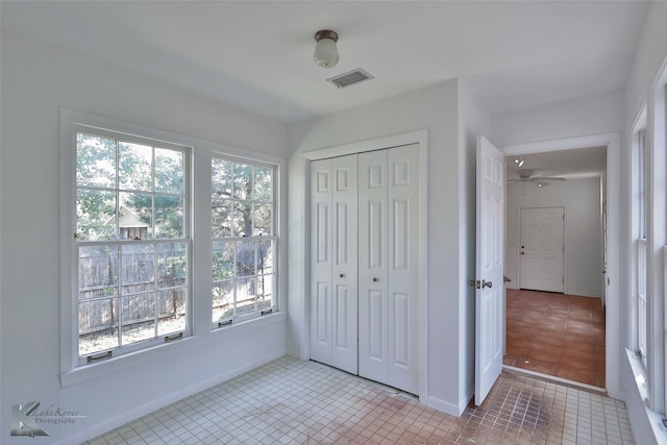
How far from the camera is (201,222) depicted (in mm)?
2787

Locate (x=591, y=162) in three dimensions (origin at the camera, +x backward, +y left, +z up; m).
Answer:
(-5.12, -4.14, 0.97)

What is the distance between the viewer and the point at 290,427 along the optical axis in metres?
2.27

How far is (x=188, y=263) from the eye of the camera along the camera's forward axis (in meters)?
2.75

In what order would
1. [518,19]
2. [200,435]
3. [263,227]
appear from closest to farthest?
[518,19] → [200,435] → [263,227]

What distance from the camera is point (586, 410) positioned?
2.47m

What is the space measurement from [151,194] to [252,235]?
1.06 m

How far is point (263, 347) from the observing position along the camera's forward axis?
3.32 meters

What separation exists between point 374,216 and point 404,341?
1122 millimetres

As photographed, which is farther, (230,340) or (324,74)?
(230,340)

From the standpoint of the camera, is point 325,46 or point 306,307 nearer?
point 325,46

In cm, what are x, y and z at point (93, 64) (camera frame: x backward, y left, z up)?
(-218, 164, 108)

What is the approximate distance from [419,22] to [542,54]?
37.9 inches

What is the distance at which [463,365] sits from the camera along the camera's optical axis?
2500 millimetres

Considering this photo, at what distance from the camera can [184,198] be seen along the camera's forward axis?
2744 mm

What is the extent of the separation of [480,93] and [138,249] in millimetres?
3049

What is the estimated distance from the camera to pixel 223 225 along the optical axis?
3.04m

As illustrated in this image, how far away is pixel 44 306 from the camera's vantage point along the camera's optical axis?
1.98 metres

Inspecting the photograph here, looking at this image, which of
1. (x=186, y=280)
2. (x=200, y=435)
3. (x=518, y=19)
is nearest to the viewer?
(x=518, y=19)

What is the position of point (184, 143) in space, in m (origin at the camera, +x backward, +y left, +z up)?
(-2.67, 1.24, 0.66)

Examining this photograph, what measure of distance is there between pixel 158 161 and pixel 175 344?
4.89ft

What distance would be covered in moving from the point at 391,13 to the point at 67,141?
2150 mm
